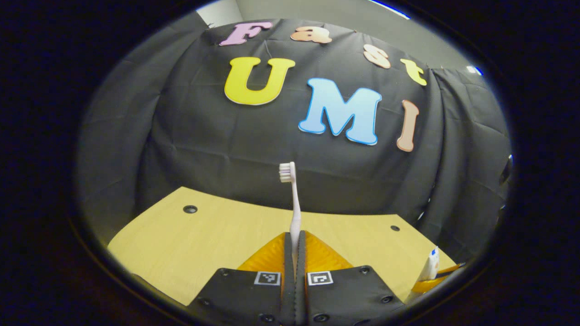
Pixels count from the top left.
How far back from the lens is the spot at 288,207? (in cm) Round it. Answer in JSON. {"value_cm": 70}
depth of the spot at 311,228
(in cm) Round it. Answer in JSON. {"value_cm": 48}
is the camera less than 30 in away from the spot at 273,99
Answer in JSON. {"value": true}
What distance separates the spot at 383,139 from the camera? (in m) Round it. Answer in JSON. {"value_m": 0.65}
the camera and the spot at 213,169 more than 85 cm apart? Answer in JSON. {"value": false}
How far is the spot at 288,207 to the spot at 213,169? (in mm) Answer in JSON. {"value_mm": 439}
